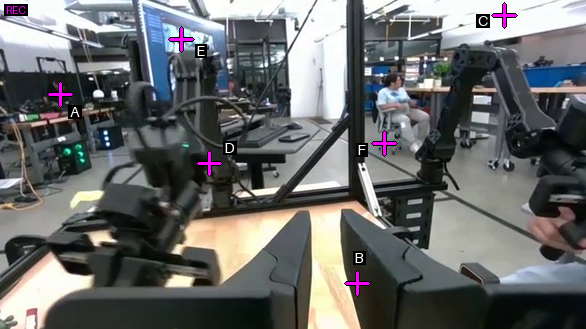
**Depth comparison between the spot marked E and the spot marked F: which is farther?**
The spot marked F.

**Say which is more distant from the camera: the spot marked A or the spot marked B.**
The spot marked A.

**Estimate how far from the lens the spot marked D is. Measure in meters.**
0.42 meters.

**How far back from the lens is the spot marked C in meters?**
5.07 meters.

